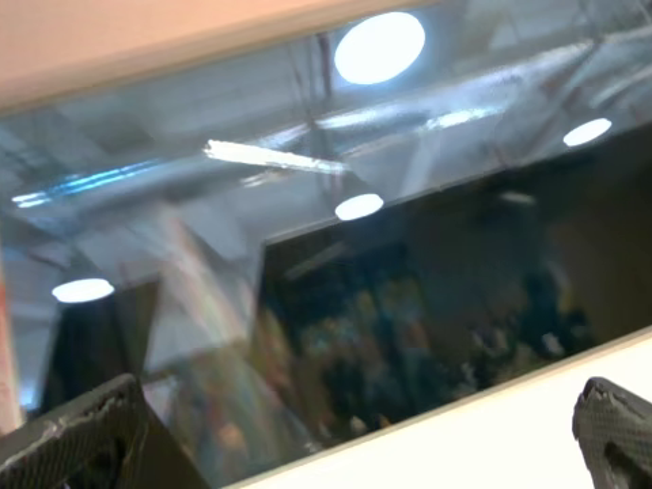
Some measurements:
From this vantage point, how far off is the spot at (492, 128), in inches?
Around 42.3 inches
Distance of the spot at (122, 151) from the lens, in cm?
Around 110.7 centimetres
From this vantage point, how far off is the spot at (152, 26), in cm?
Around 111.9 centimetres
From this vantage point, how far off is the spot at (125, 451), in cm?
Around 9.0 centimetres
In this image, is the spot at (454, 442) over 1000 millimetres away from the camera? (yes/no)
No
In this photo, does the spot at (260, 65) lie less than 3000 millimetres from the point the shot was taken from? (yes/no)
Yes
